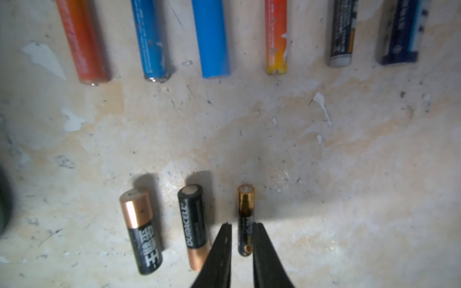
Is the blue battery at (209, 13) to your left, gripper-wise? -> yep
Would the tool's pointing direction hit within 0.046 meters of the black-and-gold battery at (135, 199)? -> nope
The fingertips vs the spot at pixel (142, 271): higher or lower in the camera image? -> higher
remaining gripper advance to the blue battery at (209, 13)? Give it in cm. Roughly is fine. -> 2 centimeters
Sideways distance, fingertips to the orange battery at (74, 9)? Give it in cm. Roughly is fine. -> left 7 centimeters
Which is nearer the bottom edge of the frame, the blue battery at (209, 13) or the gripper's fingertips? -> the gripper's fingertips
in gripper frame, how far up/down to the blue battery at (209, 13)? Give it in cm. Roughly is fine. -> up 10 centimeters
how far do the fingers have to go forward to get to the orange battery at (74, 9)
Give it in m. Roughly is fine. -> 0.02 meters
